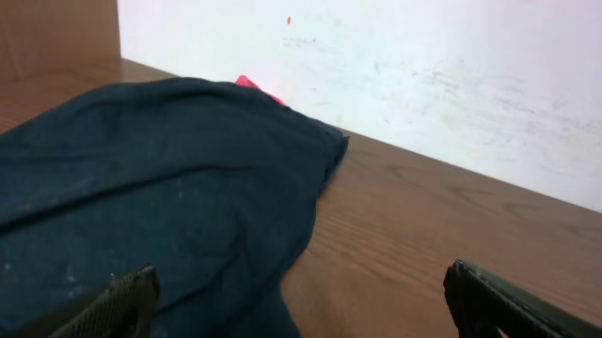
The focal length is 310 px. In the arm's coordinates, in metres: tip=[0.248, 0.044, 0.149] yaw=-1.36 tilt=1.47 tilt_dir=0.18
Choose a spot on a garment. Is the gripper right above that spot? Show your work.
Garment: at (167, 174)
Where the gripper would land: below the picture
Error right in the picture ~ -0.094 m
Error up in the picture ~ 0.150 m
Picture right, in the arm's axes = (cos(yaw), sin(yaw)) = (cos(-1.36), sin(-1.36)) = (0.209, -0.978)
Picture up, in the arm's axes = (-sin(yaw), cos(yaw)) = (0.978, 0.209)
Move = error right * picture right + error up * picture up = -0.094 * (0.209, -0.978) + 0.150 * (0.978, 0.209) = (0.127, 0.123) m
Target = tip + move = (0.248, 0.044) + (0.127, 0.123) = (0.375, 0.167) m
Distance to move = sqrt(0.127**2 + 0.123**2) = 0.177 m
Lined up (within 0.02 m)? 0.177 >= 0.02, so no
